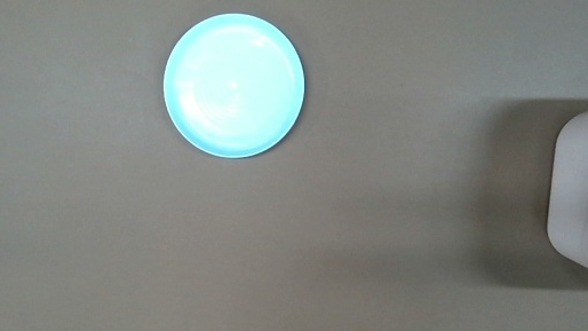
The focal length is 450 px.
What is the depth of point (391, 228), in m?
0.614
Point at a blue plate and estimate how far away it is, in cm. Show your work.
Location: (233, 76)
Opposite edges: (233, 14), (233, 157)
Size in pixels = 157 − 14 = 143 px
Physical size ≈ 18.5 cm
Distance = focal length × physical size / size in pixels = 450 × 18.5 / 143 = 58.2 cm
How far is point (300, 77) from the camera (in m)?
0.579
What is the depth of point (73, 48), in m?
0.602
